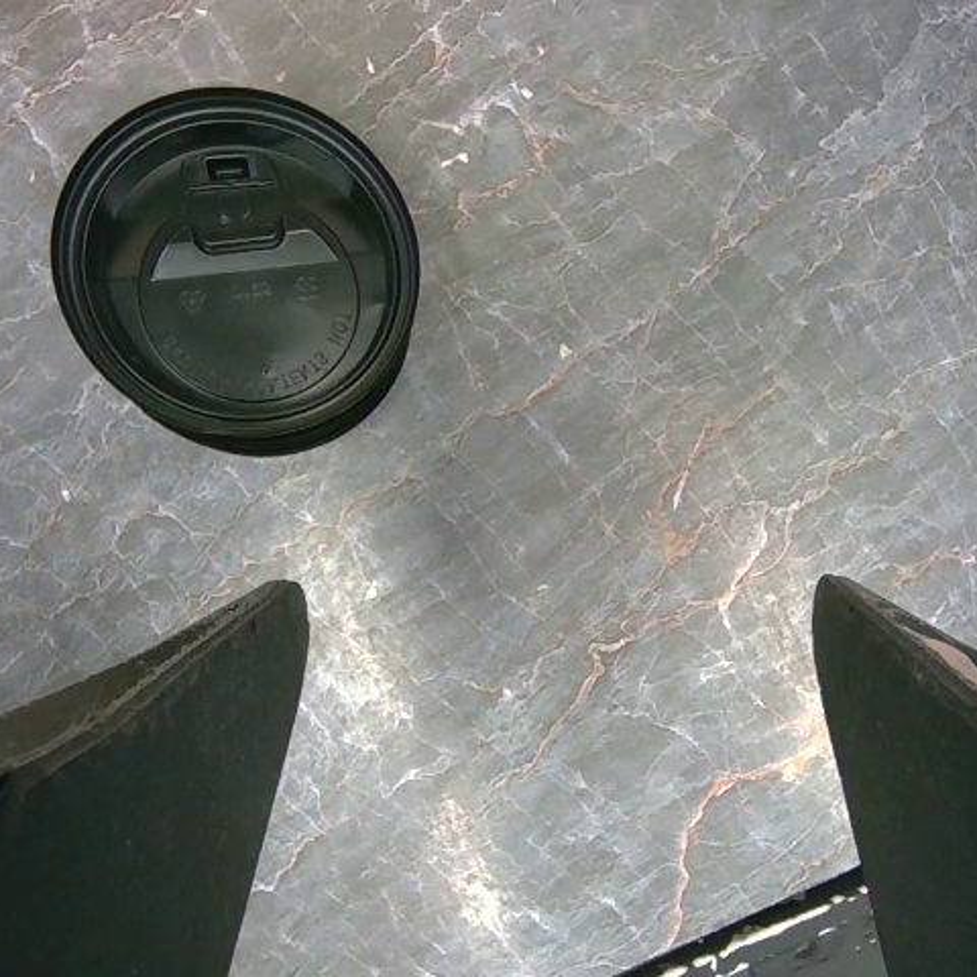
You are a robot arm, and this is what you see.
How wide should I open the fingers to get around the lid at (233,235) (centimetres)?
The span of the lid at (233,235) from edge to edge is 9.3 cm.

